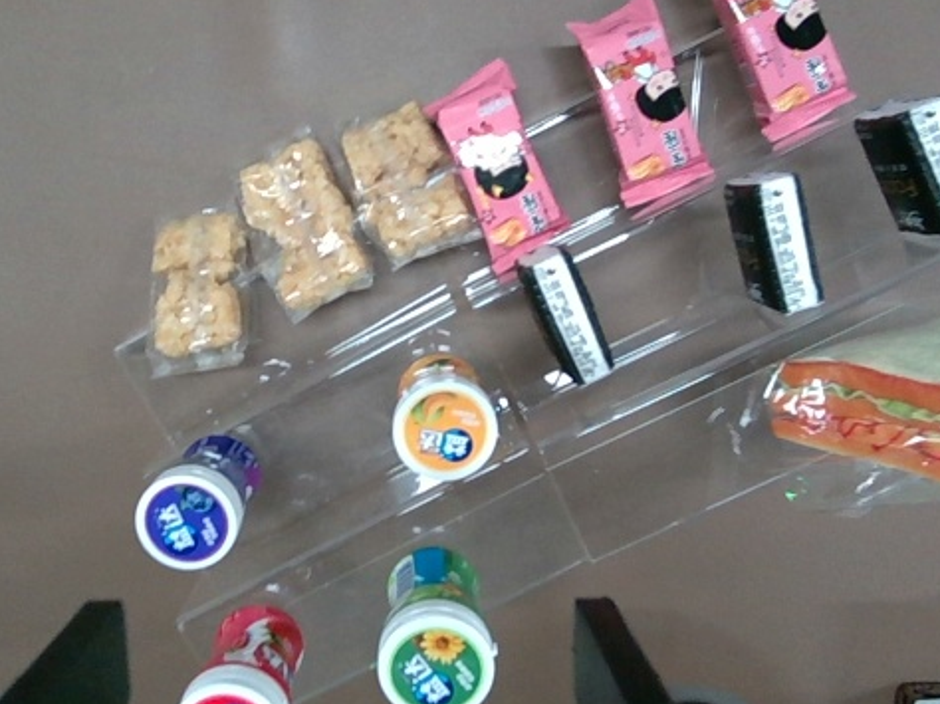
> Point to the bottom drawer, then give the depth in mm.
I can't see the bottom drawer here.
